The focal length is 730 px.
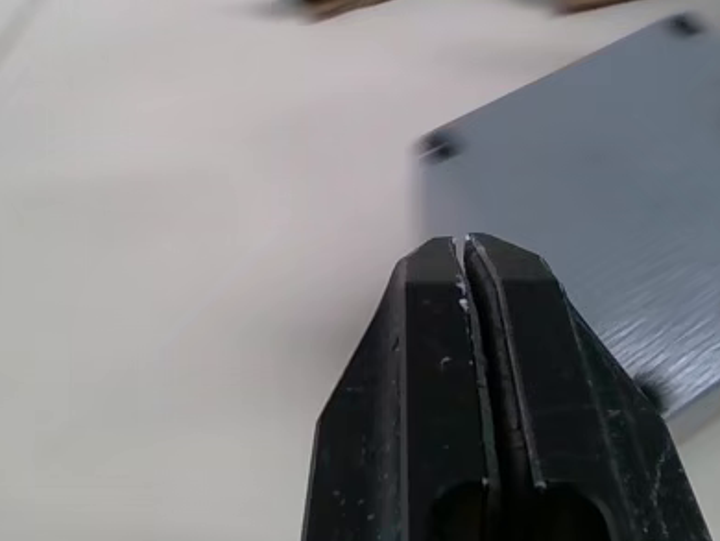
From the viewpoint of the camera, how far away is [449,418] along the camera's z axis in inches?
2.47

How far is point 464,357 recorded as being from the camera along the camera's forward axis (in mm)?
68

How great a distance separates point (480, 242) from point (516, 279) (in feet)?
0.038

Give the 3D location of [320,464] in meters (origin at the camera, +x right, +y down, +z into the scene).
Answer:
(-0.003, 0.016, 0.063)

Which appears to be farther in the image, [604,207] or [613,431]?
[604,207]

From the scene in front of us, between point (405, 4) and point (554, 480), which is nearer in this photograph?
point (554, 480)

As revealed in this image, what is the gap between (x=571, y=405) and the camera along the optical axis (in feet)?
0.208

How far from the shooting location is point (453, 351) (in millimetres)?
68

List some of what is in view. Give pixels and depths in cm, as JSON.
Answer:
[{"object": "lid", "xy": [676, 192], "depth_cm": 14.1}]

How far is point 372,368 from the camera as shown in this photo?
0.230 ft

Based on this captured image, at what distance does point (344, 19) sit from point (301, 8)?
0.056 ft

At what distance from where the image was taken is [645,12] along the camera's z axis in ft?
0.783

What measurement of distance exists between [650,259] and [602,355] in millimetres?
66

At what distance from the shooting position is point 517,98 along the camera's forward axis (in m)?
0.154

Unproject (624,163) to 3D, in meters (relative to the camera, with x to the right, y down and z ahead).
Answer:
(0.052, -0.021, 0.140)

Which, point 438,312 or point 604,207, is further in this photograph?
point 604,207

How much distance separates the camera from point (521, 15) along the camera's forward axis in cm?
24.3
